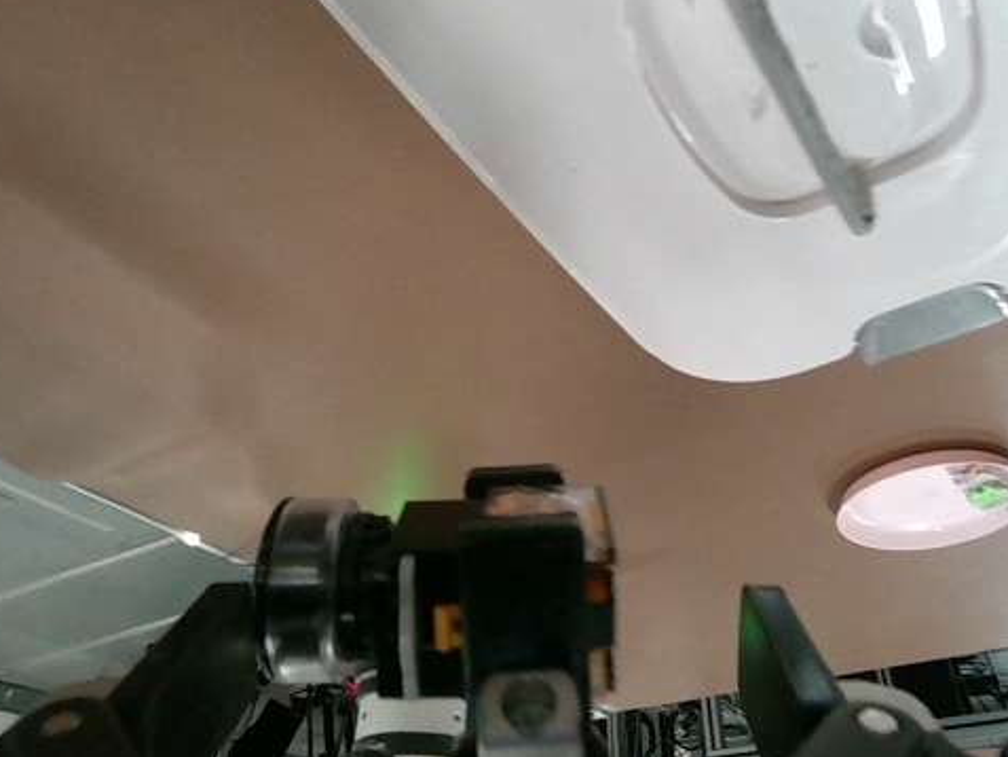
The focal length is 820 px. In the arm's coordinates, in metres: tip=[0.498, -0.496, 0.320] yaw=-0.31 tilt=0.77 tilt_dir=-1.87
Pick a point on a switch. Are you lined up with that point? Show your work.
Switch: pixel (594, 569)
Where the gripper would land if lowered vertically: (506, 118)
Offset right in the image ≈ 0.019 m
Offset up in the image ≈ 0.030 m (measured in the arm's xy plane; from this camera angle, the point appears below the landing spot)
Image right, in the arm's axes = (cos(yaw), sin(yaw)) = (cos(-0.31), sin(-0.31)) = (0.952, -0.305)
Image up, in the arm's axes = (-sin(yaw), cos(yaw)) = (0.305, 0.952)
Move = offset right × image right + offset up × image up = 0.019 × (0.952, -0.305) + 0.030 × (0.305, 0.952) = (0.027, 0.023) m
Target = tip + move = (0.498, -0.496) + (0.027, 0.023) = (0.525, -0.473) m
Distance to move = √(0.027² + 0.023²) = 0.035 m
Lined up (within 0.02 m)? 0.035 ≥ 0.02, so no
